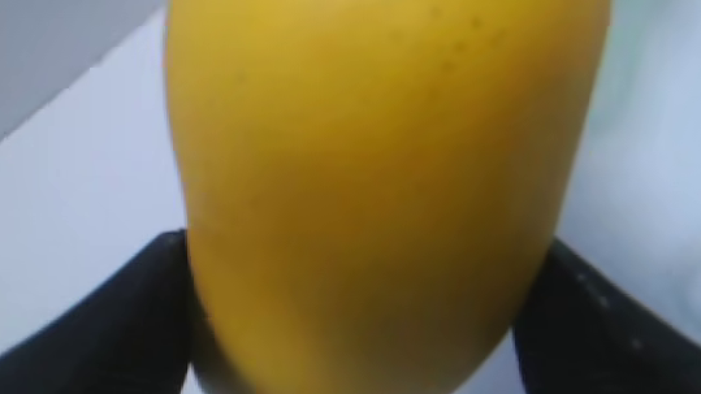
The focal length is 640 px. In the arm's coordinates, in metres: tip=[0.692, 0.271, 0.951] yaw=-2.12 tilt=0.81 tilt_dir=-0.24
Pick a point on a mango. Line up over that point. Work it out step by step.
Mango: at (392, 105)
Where the gripper would land: (354, 295)
Error right in the picture ≈ 0.021 m
Error up in the picture ≈ 0.014 m
Picture right, in the arm's axes = (cos(yaw), sin(yaw)) = (cos(-2.12), sin(-2.12)) = (-0.522, -0.853)
Picture up, in the arm's axes = (-sin(yaw), cos(yaw)) = (0.853, -0.522)
Move = error right × picture right + error up × picture up = 0.021 × (-0.522, -0.853) + 0.014 × (0.853, -0.522) = (0.001, -0.025) m
New position = tip + move = (0.692, 0.271) + (0.001, -0.025) = (0.693, 0.246) m
Distance to move = √(0.001² + (-0.025)²) = 0.025 m
Lined up before the move (within 0.02 m)? 0.025 ≥ 0.02, so no
